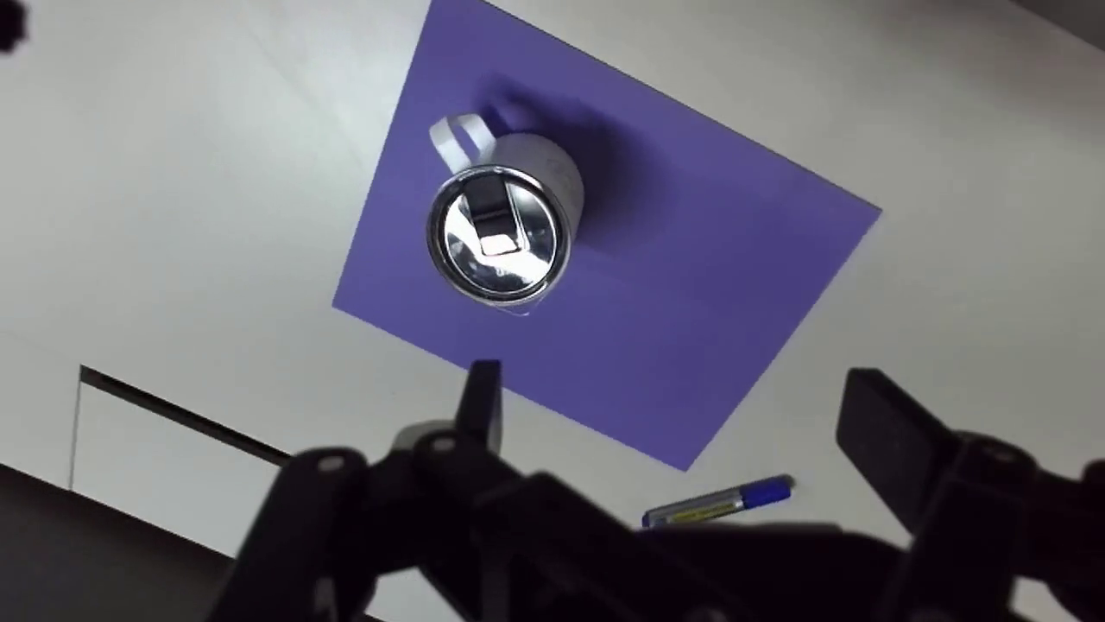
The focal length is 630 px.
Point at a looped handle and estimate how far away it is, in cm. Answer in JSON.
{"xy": [458, 161], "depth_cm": 36.5}
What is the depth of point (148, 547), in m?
0.69
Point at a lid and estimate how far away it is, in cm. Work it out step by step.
Location: (496, 230)
Edge pixels: (430, 217), (566, 252)
Size in the image = √((566 - 430)² + (252 - 217)²) = 140 px
Physical size ≈ 8.3 cm
Distance from the camera = focal length × physical size / size in the image = 630 × 8.3 / 140 = 37.4 cm
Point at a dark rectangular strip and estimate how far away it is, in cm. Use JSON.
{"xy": [93, 378], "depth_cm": 60.1}
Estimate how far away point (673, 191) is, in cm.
44.6
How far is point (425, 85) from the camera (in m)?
0.43
